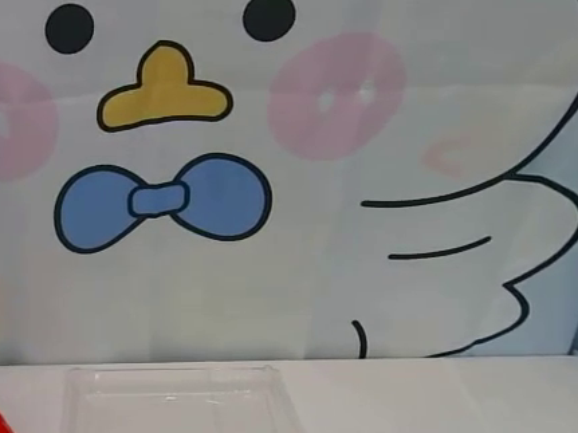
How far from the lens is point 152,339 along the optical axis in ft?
2.347

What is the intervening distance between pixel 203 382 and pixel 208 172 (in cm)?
24.4

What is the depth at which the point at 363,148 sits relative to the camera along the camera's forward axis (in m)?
0.671

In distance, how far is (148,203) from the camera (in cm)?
65.8

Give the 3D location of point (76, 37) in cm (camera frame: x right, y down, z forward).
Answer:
(-16.9, -16.5, 53.8)

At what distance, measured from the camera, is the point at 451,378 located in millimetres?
767

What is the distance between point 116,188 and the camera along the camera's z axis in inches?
25.04

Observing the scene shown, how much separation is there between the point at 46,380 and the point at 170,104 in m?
0.331

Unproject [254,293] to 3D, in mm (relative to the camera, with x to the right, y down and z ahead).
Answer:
(-33, 91, 731)

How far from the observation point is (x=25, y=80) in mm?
539

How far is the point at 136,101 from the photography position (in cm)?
60.0

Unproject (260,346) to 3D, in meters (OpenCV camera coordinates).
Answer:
(-0.027, 0.161, 0.757)

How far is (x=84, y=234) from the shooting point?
630 millimetres

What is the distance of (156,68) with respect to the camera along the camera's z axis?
600 mm
